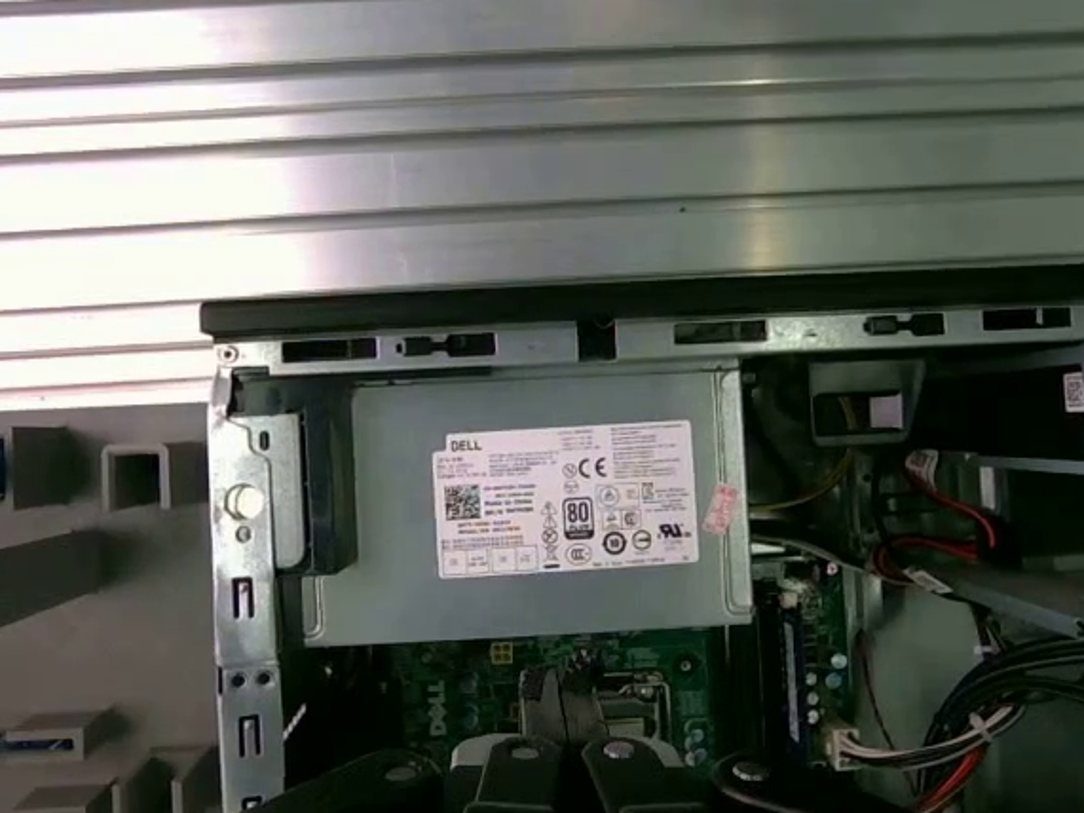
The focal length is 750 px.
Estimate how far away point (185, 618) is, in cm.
36.9
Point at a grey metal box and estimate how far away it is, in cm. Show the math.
Pixel: (392, 597)
Edge pixels: (516, 379), (529, 634)
Apparent size = sqrt((529 - 516)^2 + (634 - 379)^2) = 255 px
Physical size: about 7.5 cm
Distance = focal length * physical size / apparent size = 750 * 7.5 / 255 = 22.1 cm
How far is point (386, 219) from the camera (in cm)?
38.2
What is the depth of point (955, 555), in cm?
31.1
